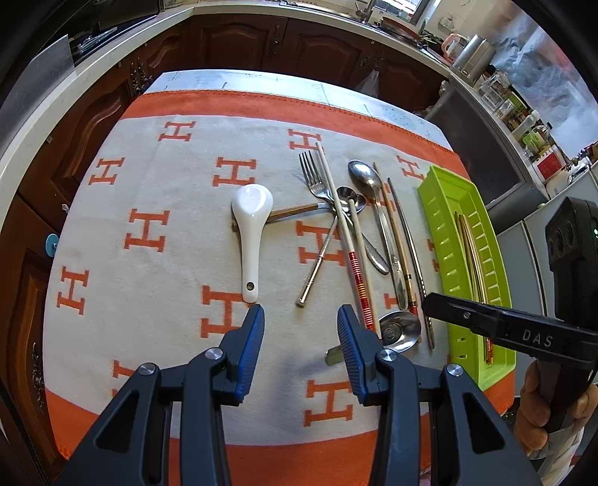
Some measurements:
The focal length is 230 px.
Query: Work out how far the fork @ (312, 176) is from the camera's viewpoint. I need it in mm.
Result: Approximately 254 mm.
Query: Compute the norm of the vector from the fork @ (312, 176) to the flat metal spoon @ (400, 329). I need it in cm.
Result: Somewhere around 19.2 cm.
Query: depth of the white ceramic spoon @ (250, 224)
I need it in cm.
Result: I'd estimate 19.9 cm.
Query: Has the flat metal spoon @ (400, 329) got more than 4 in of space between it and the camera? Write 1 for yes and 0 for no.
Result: 1
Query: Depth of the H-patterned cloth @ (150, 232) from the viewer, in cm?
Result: Roughly 18.9 cm from the viewpoint.
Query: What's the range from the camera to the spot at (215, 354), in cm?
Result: It's 7.8 cm away.
